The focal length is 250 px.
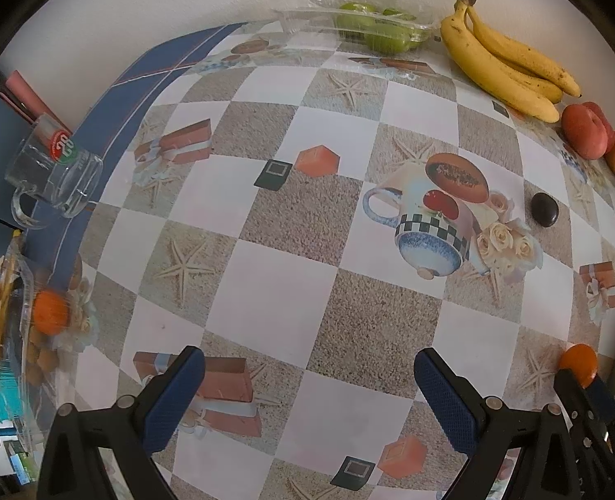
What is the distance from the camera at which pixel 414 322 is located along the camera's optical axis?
13.0 centimetres

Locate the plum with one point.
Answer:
[544,209]

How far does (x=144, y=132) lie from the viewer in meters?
0.21

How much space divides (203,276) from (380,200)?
124mm

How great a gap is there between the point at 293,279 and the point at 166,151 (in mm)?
171

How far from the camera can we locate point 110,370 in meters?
0.14

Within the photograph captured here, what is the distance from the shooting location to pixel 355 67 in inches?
7.91

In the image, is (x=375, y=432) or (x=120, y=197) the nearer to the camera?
(x=375, y=432)

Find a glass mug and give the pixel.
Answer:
[55, 174]

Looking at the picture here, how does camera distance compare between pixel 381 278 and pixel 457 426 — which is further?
pixel 381 278

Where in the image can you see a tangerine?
[49, 312]

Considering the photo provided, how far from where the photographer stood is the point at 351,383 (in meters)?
0.12

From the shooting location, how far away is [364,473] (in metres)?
0.10

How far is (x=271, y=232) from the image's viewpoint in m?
0.16

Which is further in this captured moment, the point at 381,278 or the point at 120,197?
the point at 120,197

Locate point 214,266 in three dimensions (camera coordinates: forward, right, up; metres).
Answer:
(0.154, -0.060, -0.010)

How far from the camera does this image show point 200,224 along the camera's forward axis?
16.5cm

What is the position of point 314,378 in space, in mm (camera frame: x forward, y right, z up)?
(126, 4, -71)

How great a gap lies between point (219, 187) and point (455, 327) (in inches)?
7.19

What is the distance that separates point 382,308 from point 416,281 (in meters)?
0.03
